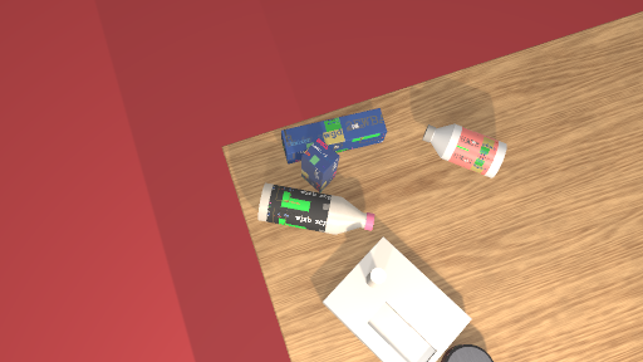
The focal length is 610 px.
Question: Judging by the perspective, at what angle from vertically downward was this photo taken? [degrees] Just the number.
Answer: 15

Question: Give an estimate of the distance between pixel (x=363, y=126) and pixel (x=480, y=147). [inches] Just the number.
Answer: 8.1

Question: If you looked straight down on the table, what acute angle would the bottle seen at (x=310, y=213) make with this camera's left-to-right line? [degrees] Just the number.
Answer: 10

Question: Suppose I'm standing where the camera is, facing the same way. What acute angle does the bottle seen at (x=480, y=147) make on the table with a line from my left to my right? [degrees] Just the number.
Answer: 22

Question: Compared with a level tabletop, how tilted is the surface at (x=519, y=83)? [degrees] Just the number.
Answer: 0

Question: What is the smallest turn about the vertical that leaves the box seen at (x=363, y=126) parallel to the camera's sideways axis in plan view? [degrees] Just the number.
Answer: 14

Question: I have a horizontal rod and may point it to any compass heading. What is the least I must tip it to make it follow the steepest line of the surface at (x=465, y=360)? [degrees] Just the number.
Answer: 0

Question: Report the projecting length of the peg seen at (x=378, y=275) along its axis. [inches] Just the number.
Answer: 2.6

